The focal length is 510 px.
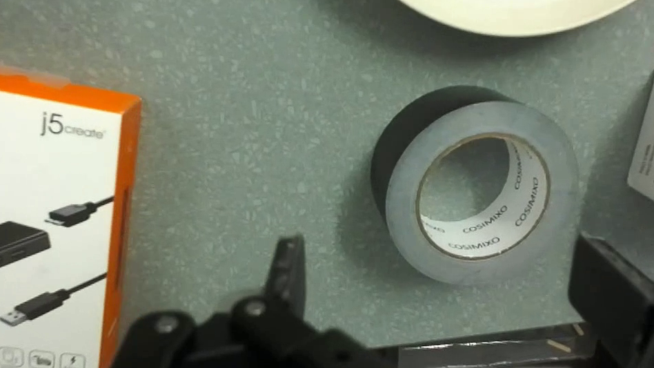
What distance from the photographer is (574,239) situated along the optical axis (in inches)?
14.77

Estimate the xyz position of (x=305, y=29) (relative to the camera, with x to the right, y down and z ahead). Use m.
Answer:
(-0.012, -0.092, 0.304)

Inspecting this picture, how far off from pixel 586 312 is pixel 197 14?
252 mm

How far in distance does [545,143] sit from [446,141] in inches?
2.33

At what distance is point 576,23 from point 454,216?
145mm

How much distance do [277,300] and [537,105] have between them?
27.5 centimetres

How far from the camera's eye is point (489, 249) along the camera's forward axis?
319 millimetres

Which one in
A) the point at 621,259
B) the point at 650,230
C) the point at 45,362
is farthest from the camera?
the point at 650,230

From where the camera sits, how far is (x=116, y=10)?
29.1 centimetres

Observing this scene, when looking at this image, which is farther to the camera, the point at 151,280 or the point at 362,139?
the point at 151,280

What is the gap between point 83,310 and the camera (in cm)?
30.7

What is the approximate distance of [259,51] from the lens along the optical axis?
1.006 feet

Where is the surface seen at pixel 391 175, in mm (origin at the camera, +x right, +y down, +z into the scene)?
(37, -5, 286)

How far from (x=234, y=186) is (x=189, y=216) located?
0.037 m

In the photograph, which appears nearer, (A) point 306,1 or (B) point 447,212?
(A) point 306,1

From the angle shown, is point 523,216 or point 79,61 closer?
point 79,61

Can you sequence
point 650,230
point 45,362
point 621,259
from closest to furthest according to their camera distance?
point 621,259 < point 45,362 < point 650,230

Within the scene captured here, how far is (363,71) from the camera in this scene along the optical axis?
317 millimetres

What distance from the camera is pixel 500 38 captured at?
1.041 feet

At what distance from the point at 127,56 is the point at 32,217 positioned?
0.344ft

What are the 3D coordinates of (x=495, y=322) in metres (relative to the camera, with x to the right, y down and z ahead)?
(0.134, 0.110, 0.397)

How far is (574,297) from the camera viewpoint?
0.514 ft

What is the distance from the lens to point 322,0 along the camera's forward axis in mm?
300
